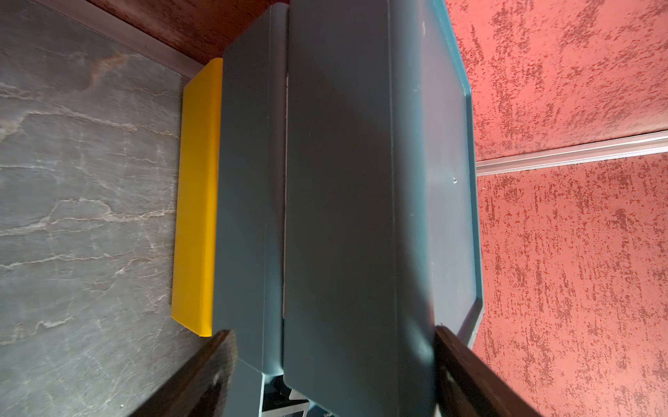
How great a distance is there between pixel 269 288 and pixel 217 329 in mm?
61

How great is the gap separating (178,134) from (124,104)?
0.043m

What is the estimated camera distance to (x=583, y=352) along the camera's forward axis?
519 mm

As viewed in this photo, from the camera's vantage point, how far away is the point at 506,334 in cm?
60.2

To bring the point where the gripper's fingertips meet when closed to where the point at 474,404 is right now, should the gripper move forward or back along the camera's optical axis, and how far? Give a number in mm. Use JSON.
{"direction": "back", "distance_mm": 28}

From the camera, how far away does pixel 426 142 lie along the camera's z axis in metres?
0.093

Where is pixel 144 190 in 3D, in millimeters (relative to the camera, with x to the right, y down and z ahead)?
(-163, -14, 204)

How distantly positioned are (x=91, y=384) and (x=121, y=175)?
0.486 ft

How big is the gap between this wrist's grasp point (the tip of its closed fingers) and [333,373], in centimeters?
1.4

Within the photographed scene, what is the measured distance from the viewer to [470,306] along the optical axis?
0.188 m

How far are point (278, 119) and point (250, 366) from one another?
0.432 ft

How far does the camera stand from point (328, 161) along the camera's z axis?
109 mm

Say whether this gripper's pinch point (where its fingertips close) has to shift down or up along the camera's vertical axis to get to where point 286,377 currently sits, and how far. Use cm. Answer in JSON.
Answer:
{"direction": "down", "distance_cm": 2.7}

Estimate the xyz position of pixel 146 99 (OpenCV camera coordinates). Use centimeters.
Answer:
(-16.6, -9.1, 21.0)

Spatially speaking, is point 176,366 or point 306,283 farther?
point 176,366

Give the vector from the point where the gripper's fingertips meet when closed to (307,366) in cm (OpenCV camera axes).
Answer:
(-1.1, 1.7, 1.0)

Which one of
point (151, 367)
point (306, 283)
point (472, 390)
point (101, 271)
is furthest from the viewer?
point (151, 367)

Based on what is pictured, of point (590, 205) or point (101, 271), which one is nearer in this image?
point (101, 271)

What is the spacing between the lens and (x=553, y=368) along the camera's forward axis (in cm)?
54.6

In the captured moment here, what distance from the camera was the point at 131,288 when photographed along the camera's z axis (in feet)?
0.635

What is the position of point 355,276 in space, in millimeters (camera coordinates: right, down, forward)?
(10, 26, 93)

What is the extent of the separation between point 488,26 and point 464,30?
0.021 metres

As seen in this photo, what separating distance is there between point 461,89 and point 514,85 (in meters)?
0.178

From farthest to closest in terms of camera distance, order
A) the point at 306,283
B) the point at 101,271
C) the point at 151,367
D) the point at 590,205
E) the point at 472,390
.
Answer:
the point at 590,205
the point at 151,367
the point at 101,271
the point at 306,283
the point at 472,390

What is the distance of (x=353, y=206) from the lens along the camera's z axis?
3.82 inches

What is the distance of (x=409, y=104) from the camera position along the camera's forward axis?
88 mm
